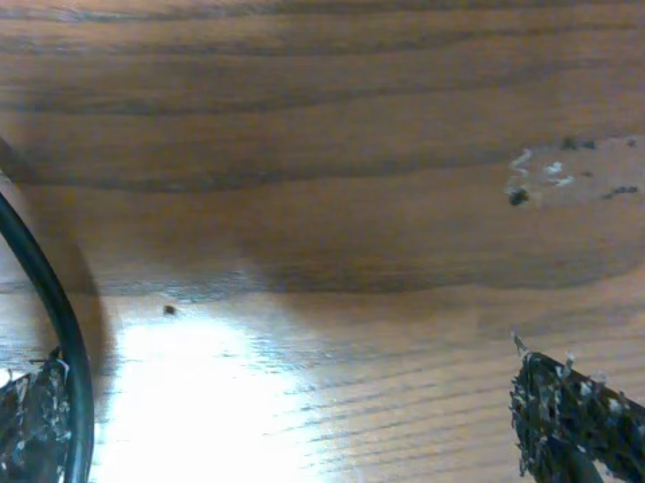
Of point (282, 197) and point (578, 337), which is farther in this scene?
point (578, 337)

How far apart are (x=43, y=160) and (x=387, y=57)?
8.1 cm

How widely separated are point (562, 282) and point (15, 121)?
142mm

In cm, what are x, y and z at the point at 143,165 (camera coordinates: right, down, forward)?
(-4.0, -1.7, 9.5)

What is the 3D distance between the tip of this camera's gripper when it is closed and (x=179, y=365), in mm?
31

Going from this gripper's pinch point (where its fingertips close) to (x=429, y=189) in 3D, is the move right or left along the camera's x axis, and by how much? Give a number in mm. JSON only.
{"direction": "right", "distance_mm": 34}

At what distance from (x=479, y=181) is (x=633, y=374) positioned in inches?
3.17

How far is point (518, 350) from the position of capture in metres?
0.127

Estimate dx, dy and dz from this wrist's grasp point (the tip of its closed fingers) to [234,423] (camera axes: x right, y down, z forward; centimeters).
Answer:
(-1.6, 1.3, 1.8)

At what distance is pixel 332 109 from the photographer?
0.102 meters

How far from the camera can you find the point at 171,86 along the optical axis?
0.093 meters

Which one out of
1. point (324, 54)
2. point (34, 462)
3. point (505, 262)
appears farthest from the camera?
point (505, 262)

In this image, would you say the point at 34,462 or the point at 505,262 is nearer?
the point at 34,462

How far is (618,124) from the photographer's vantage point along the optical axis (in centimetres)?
11.9

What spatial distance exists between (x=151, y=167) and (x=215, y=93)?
0.072 feet

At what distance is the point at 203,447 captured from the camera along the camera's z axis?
112 mm

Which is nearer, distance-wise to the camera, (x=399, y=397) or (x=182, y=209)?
(x=182, y=209)

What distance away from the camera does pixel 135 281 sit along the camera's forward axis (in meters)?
0.100

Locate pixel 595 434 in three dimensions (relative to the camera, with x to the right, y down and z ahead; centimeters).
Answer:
(4.4, 3.1, 7.3)

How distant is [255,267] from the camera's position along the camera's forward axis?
0.346 feet

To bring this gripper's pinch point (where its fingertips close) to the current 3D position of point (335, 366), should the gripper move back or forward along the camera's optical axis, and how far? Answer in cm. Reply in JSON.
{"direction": "forward", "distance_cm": 2.1}

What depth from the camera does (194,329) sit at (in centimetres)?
10.5

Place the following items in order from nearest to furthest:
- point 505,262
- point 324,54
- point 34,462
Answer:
point 34,462 → point 324,54 → point 505,262

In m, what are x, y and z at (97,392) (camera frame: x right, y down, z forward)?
(-0.056, 0.037, 0.103)

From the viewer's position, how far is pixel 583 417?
76 mm

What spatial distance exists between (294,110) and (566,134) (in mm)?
71

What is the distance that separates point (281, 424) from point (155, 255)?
0.056 meters
